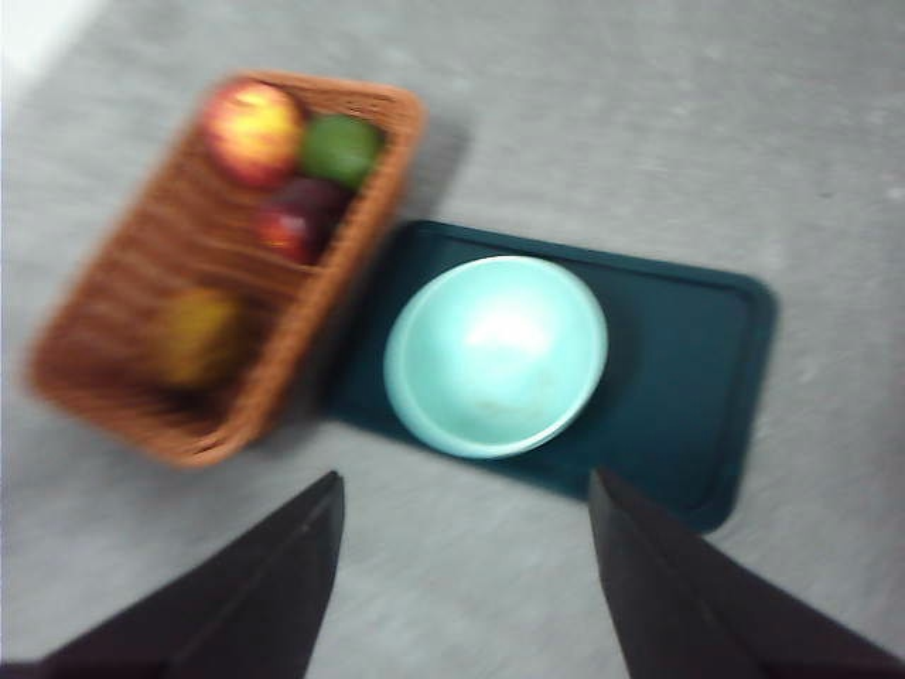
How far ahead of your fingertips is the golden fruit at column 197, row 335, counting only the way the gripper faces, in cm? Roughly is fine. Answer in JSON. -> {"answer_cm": 28}
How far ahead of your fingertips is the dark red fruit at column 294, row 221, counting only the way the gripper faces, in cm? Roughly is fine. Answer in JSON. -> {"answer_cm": 33}
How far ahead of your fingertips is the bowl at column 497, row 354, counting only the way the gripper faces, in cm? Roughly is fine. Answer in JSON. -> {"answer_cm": 28}
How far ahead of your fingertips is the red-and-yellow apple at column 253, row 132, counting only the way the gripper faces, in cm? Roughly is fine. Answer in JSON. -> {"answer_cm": 40}
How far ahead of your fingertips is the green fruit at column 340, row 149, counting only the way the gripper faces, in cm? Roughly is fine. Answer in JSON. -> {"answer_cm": 37}
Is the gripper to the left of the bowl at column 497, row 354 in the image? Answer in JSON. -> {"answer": true}
